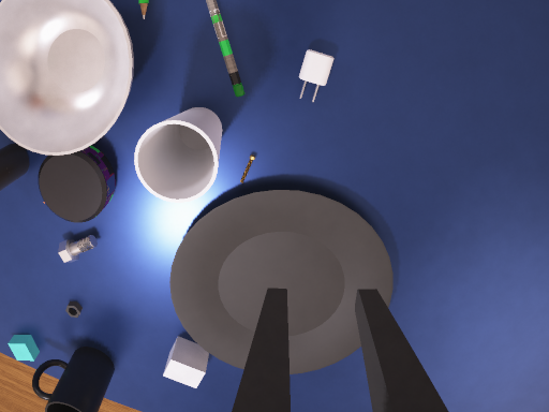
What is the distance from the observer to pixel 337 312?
519 mm

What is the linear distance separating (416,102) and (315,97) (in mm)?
106

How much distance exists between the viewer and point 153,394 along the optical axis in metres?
0.59

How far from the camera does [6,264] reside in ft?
1.65

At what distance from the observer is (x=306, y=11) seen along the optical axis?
388 millimetres

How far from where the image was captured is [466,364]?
0.57 metres

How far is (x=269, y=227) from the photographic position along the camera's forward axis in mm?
472

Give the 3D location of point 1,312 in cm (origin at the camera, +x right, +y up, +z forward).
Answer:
(-40.5, -15.8, 53.8)

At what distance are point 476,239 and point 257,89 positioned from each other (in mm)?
313

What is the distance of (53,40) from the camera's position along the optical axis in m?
0.39

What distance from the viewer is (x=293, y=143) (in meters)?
0.44

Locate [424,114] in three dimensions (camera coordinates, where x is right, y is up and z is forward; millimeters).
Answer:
(157, 96, 427)
